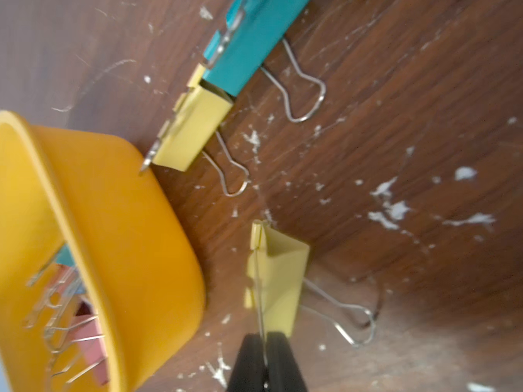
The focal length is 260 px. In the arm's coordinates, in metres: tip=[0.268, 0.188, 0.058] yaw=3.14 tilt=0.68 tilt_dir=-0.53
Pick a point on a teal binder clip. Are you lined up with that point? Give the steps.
Teal binder clip: pixel (265, 9)
Spot straight below the gripper: (297, 305)
Offset right in the image ≈ -0.010 m
Offset up in the image ≈ 0.120 m
Image right, in the arm's axes = (cos(yaw), sin(yaw)) = (cos(3.14), sin(3.14)) = (-1.000, 0.002)
Image up, in the arm's axes = (-sin(yaw), cos(yaw)) = (-0.002, -1.000)
Move = offset right · image right + offset up · image up = -0.010 · (-1.000, 0.002) + 0.120 · (-0.002, -1.000) = (0.010, -0.120) m
Target = tip + move = (0.268, 0.188) + (0.010, -0.120) = (0.278, 0.068) m
Distance to move = √(0.010² + (-0.120)²) = 0.120 m
Lined up (within 0.02 m)? 0.120 ≥ 0.02, so no
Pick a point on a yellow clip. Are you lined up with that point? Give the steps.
Yellow clip: pixel (203, 105)
Spot straight below the gripper: (297, 305)
Offset right in the image ≈ -0.047 m
Offset up in the image ≈ 0.090 m
Image right, in the arm's axes = (cos(yaw), sin(yaw)) = (cos(3.14), sin(3.14)) = (-1.000, 0.002)
Image up, in the arm's axes = (-sin(yaw), cos(yaw)) = (-0.002, -1.000)
Move = offset right · image right + offset up · image up = -0.047 · (-1.000, 0.002) + 0.090 · (-0.002, -1.000) = (0.047, -0.090) m
Target = tip + move = (0.268, 0.188) + (0.047, -0.090) = (0.315, 0.098) m
Distance to move = √(0.047² + (-0.090)²) = 0.102 m
Lined up (within 0.02 m)? 0.102 ≥ 0.02, so no
